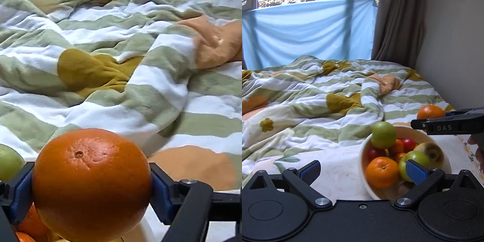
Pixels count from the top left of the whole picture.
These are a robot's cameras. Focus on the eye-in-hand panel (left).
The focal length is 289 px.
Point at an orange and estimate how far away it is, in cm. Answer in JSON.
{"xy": [91, 185], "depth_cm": 10.4}
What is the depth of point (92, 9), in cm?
89.0
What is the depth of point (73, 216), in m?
0.105
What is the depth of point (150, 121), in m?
0.478
